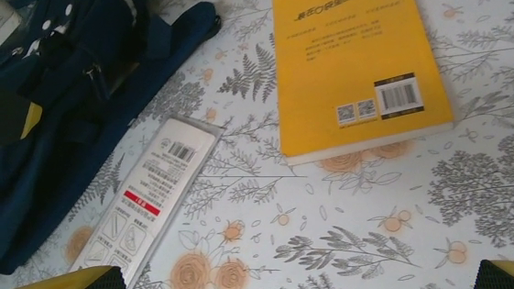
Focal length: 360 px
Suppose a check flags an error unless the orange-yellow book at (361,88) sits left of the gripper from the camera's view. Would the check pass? no
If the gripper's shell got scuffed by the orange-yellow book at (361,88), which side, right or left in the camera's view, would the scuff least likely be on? left
